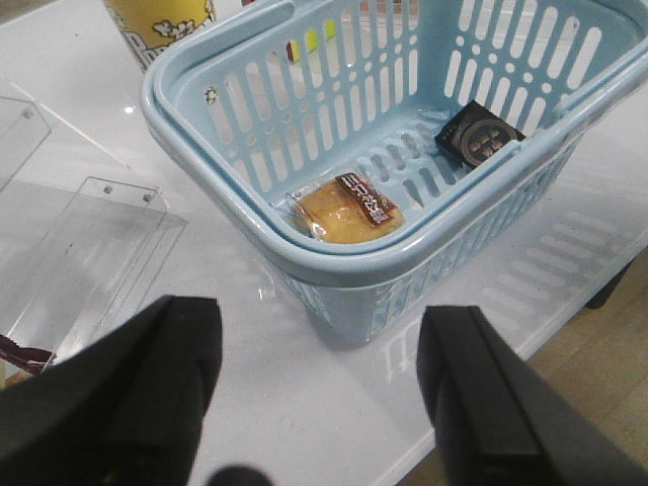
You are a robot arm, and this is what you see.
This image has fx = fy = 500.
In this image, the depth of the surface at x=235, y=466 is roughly 359 mm.
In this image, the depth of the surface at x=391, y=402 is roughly 375 mm.
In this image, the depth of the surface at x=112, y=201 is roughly 514 mm.
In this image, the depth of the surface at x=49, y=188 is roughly 533 mm.
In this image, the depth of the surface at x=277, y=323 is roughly 420 mm.
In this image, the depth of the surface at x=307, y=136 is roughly 455 mm.
